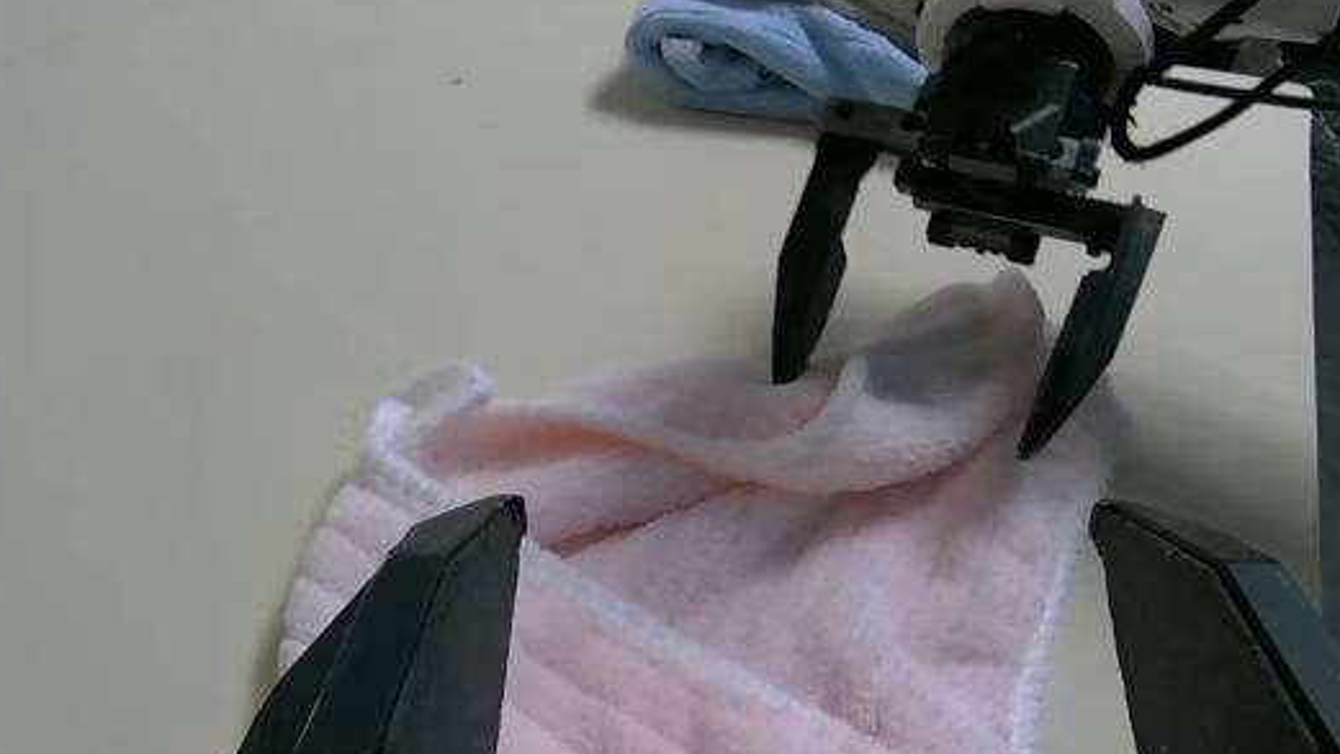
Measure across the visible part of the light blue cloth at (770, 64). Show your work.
Physical size ≈ 5.8 cm
Edges: (747, 114), (800, 3)
Apparent size = √((800 − 747)² + (114 − 3)²) = 123 px
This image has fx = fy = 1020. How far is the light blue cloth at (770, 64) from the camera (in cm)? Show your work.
Depth = focal length × physical size / apparent size = 1020 × 5.8 / 123 = 48.1 cm
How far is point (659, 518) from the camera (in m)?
0.285
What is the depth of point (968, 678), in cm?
25.9
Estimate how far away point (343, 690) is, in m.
0.086
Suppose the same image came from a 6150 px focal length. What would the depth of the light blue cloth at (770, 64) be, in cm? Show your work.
Depth = focal length × physical size / apparent size = 6150 × 5.8 / 123 = 290.0 cm
